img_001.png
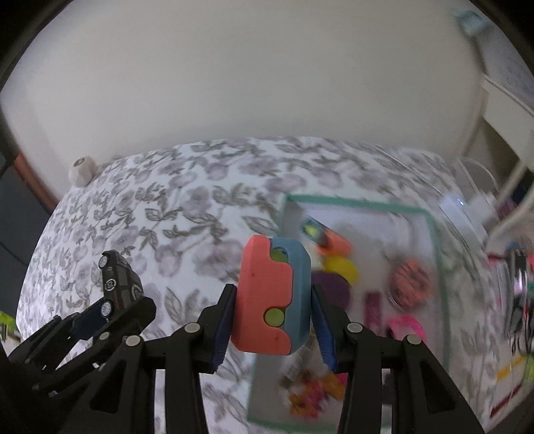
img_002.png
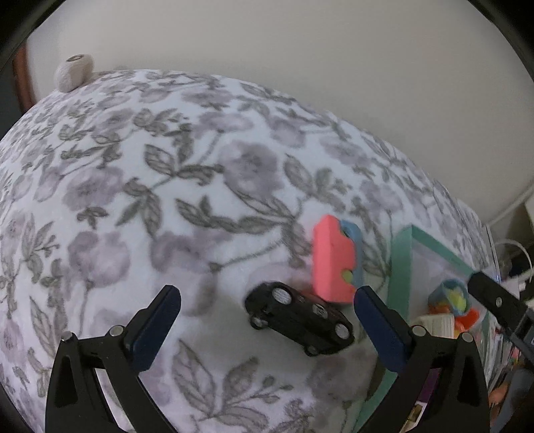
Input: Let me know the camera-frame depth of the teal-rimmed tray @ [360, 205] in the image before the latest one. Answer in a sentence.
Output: The distance between the lens and the teal-rimmed tray @ [360, 205] in the image before the latest one is 28.0 centimeters.
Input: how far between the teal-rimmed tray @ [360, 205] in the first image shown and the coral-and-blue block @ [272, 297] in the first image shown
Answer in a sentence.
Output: In the real scene, the teal-rimmed tray @ [360, 205] in the first image shown and the coral-and-blue block @ [272, 297] in the first image shown are separated by 23.2 centimeters, point to point.
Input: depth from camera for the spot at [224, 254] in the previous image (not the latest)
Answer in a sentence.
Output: The spot at [224, 254] in the previous image (not the latest) sits 28.3 centimeters from the camera.
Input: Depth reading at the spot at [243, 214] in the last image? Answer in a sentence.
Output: Relative to the camera, the spot at [243, 214] in the last image sits at a depth of 16.5 centimeters.
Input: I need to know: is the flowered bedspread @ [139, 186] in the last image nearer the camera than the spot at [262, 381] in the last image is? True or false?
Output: false
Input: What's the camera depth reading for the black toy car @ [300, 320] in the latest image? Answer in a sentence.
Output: From the lens, the black toy car @ [300, 320] in the latest image is about 10.8 centimeters away.
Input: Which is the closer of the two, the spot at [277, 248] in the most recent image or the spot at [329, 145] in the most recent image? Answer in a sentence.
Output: Between the spot at [277, 248] in the most recent image and the spot at [329, 145] in the most recent image, the one closer to the camera is the spot at [277, 248] in the most recent image.
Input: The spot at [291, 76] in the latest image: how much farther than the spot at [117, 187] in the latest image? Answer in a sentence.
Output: From the viewpoint, the spot at [291, 76] in the latest image is farther than the spot at [117, 187] in the latest image by approximately 13.2 centimeters.
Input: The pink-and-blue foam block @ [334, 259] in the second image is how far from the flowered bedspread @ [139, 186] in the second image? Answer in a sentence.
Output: The Euclidean distance from the flowered bedspread @ [139, 186] in the second image to the pink-and-blue foam block @ [334, 259] in the second image measures 17.2 centimeters.
